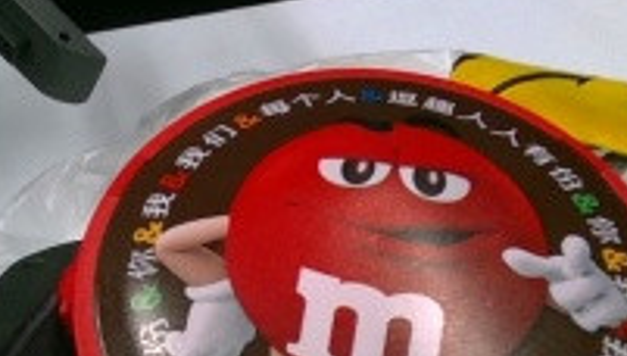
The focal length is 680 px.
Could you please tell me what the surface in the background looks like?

It looks like a plain, pale white or light grey surface.

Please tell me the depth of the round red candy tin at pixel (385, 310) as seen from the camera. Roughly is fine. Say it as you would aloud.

seven centimetres

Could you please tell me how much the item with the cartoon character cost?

Sorry, I can't tell its price from the photo.

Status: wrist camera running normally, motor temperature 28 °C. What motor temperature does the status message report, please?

28 °C.

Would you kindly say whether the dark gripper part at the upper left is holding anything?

No, the part of it in view doesn't appear to be holding anything.

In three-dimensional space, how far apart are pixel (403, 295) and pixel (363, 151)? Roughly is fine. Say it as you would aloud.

two centimetres

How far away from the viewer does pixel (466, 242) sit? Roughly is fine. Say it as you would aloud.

eight centimetres

